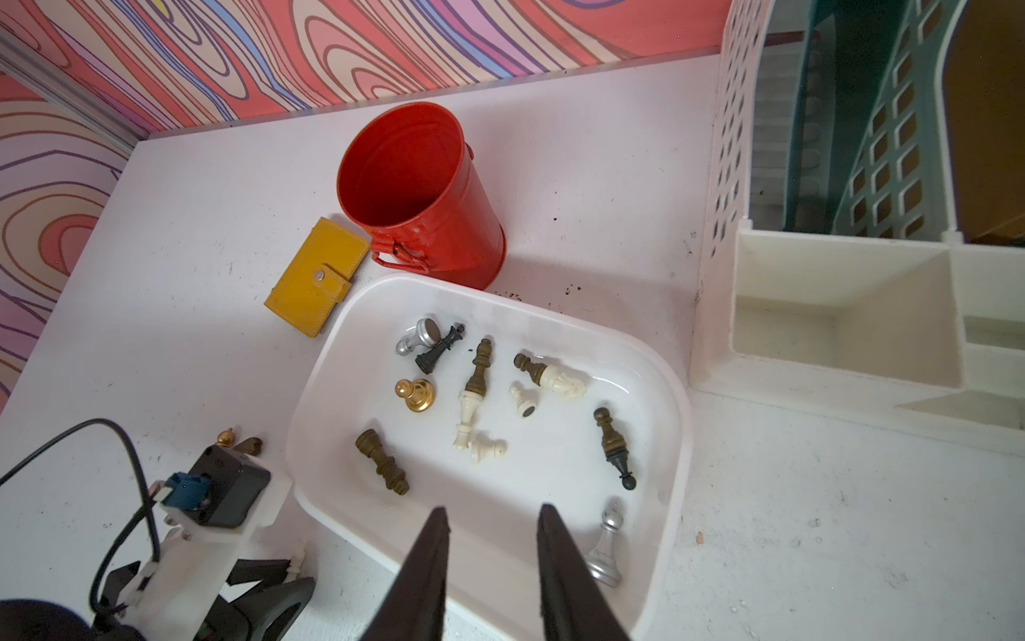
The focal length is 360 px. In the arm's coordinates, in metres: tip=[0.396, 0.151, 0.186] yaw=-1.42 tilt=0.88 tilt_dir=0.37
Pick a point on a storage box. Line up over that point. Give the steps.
Storage box: at (554, 470)
Spot straight below the gripper: (559, 494)
Offset right in the picture ≈ -0.003 m
Offset up in the picture ≈ 0.014 m
Picture right, in the arm's axes = (cos(yaw), sin(yaw)) = (cos(-1.42), sin(-1.42)) = (0.150, -0.989)
Picture up, in the arm's axes = (-sin(yaw), cos(yaw)) = (0.989, 0.150)
Move = offset right * picture right + offset up * picture up = -0.003 * (0.150, -0.989) + 0.014 * (0.989, 0.150) = (0.013, 0.005) m
New position = tip + move = (0.396, 0.151) + (0.013, 0.005) = (0.409, 0.156) m
Distance to move = sqrt(0.013^2 + 0.005^2) = 0.014 m
Lined up to begin with (within 0.02 m)? 0.014 < 0.02, so yes
